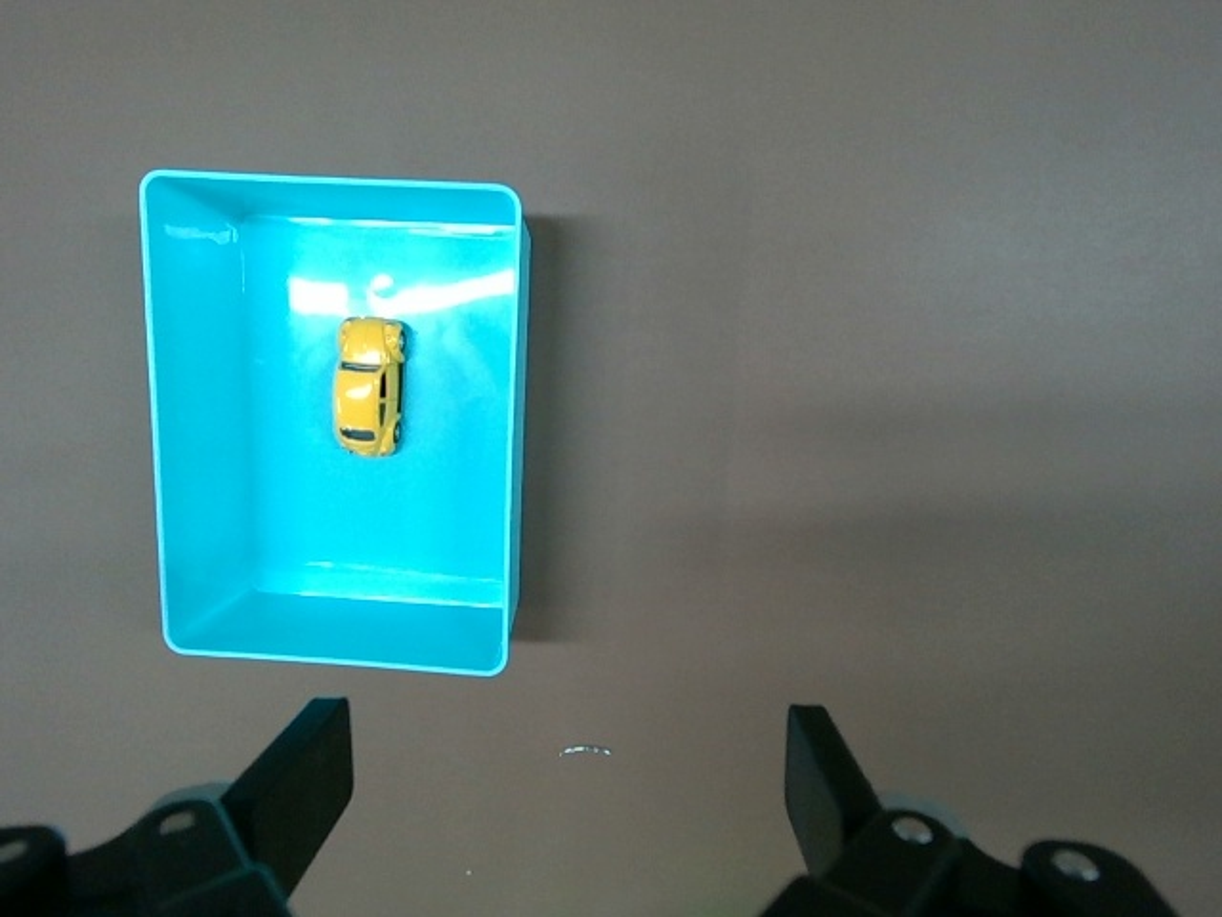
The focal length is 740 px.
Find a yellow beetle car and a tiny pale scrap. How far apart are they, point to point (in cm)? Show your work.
Yellow beetle car: at (371, 388), depth ≈ 53.5 cm
Tiny pale scrap: at (589, 749), depth ≈ 62.2 cm
Offset across the image ≈ 33.3 cm
Depth offset = 62.2 − 53.5 = 8.7 cm
Straight-line distance = √(offset across the image² + depth offset²) = √(33.3² + 8.7²) = 34.4 cm
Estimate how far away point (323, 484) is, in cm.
59.0
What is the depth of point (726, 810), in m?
0.63
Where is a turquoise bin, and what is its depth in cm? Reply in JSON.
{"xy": [193, 411], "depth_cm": 51.4}
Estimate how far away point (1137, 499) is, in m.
0.57
